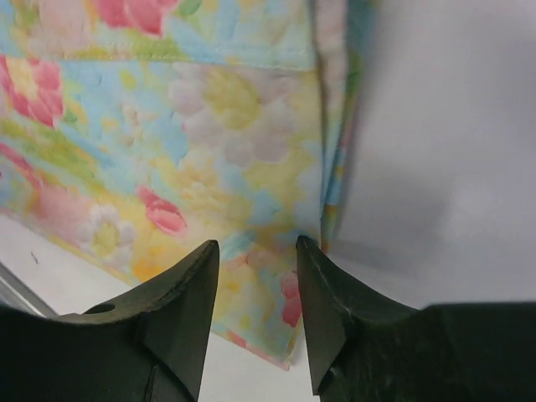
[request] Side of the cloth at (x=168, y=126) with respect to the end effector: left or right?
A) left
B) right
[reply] A
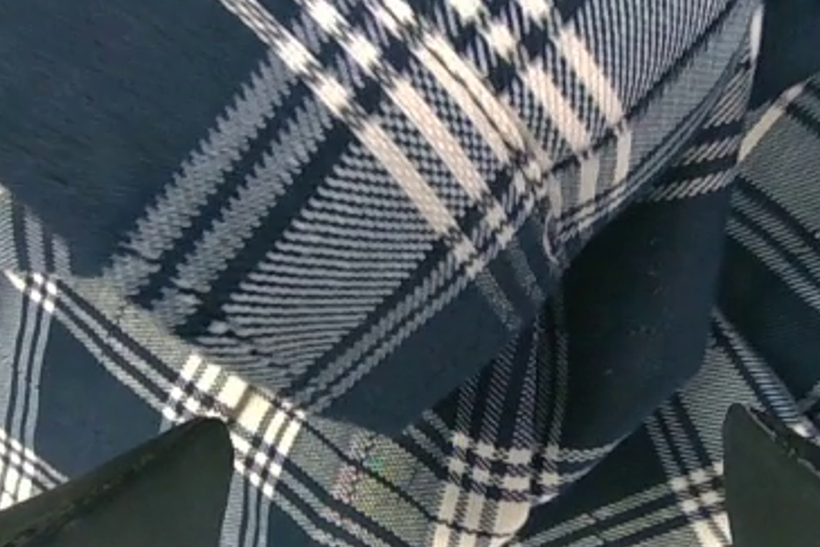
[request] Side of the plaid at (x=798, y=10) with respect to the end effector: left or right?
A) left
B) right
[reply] B
